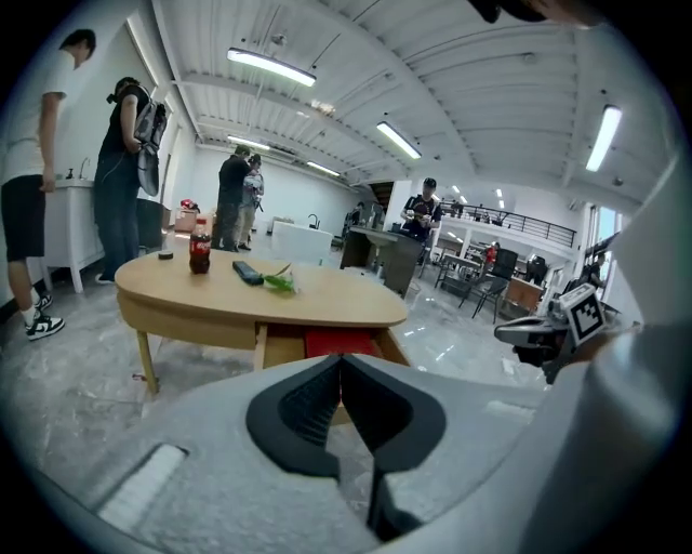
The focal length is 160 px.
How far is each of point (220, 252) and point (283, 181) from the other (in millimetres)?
5015

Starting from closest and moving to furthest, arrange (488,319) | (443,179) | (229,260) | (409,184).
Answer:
(229,260) < (488,319) < (443,179) < (409,184)

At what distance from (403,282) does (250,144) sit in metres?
5.401

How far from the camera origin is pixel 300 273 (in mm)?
656

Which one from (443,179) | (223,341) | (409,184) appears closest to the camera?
(223,341)

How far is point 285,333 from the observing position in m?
0.420

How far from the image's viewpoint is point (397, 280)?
1708 mm

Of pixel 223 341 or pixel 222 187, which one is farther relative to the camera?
pixel 222 187

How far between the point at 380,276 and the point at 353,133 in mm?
3234

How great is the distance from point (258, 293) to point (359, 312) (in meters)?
0.273

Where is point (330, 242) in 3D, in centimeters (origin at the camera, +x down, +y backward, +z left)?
(-53.6, -281.1, 22.0)

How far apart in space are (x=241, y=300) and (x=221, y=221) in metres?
2.247

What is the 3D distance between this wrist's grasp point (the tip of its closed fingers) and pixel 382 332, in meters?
0.385

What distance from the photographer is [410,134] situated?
2.531 m

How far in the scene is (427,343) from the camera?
119.5 cm

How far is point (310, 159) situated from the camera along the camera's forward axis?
4.380m

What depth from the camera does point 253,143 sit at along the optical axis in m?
3.390

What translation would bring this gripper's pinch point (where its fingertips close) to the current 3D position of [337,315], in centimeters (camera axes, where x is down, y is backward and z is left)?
(5.0, -28.6, 2.0)

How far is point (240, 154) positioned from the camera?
5.508 feet

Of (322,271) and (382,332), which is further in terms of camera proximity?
(322,271)

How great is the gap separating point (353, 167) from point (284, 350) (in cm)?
580.2

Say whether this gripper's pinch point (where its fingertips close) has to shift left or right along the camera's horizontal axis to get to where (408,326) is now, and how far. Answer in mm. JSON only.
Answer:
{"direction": "right", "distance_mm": 599}

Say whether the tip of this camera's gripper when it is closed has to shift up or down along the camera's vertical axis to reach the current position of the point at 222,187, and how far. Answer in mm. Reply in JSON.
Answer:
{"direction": "up", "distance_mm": 1171}

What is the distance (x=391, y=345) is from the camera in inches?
16.20

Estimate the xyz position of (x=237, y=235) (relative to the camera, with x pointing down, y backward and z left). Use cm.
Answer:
(-61.9, -234.5, 170.4)

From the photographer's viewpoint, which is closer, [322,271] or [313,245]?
[322,271]

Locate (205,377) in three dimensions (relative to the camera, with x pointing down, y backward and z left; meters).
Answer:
(0.430, -0.491, 0.568)
